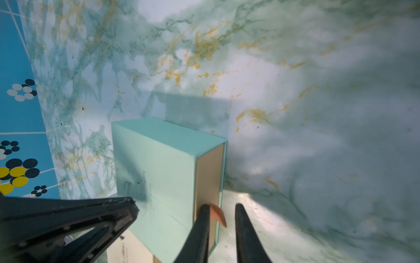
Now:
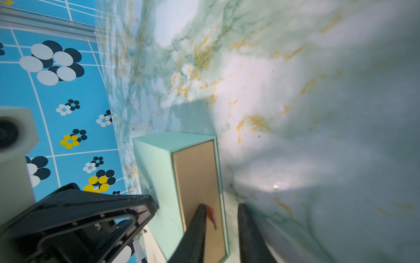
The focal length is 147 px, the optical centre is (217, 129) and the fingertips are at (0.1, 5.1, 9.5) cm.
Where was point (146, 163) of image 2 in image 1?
[136, 157]
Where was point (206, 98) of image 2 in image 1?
[204, 88]
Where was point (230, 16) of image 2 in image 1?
[243, 16]
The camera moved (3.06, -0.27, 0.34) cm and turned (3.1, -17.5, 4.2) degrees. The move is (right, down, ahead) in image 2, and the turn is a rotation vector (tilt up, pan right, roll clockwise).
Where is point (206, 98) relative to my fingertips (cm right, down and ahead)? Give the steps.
Match in image 1: (204, 88)
Lens distortion: small
With the camera's turn undone = (204, 88) rotated by (-3.1, 17.5, -4.2) degrees = (247, 95)
Parallax in x = 247 − 206 = 41 px
Pixels from centre = 247 − 217 = 30 px
Depth = (focal length × move right − pixels from centre × move ahead) ÷ parallax = (147 × 3.06 − 30 × 0.34) ÷ 41 = (449.82 − 10.2) ÷ 41 = 439.62 ÷ 41 = 10.7 cm
Right of the camera ≈ -0.8 cm
Down from the camera ≈ -2.0 cm
Offset = (right, down, depth) − fingertips = (-0.8, -2.0, 10.7) − (0.1, 5.1, 9.5) = (-0.9, -7.1, 1.2) cm
Between the fingers? no
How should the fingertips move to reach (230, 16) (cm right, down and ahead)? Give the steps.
Match in image 1: (243, 16)
Lens distortion: small
With the camera's turn undone = (243, 16) rotated by (-3.1, 17.5, -4.2) degrees = (282, 15)
Parallax in x = 282 − 230 = 52 px
Pixels from centre = 282 − 217 = 65 px
Depth = (focal length × move right − pixels from centre × move ahead) ÷ parallax = (147 × 3.06 − 65 × 0.34) ÷ 52 = (449.82 − 22.1) ÷ 52 = 427.72 ÷ 52 = 8.2 cm
Right of the camera ≈ 0.7 cm
Down from the camera ≈ -5.9 cm
Offset = (right, down, depth) − fingertips = (0.7, -5.9, 8.2) − (0.1, 5.1, 9.5) = (0.6, -11.0, -1.3) cm
Between the fingers? no
